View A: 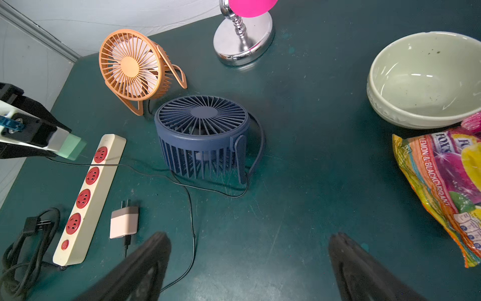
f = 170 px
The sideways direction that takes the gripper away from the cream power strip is right.
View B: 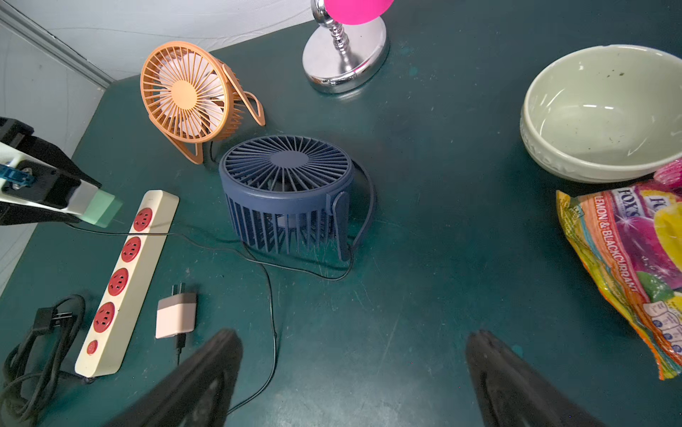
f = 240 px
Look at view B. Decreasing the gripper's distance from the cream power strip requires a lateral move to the left.
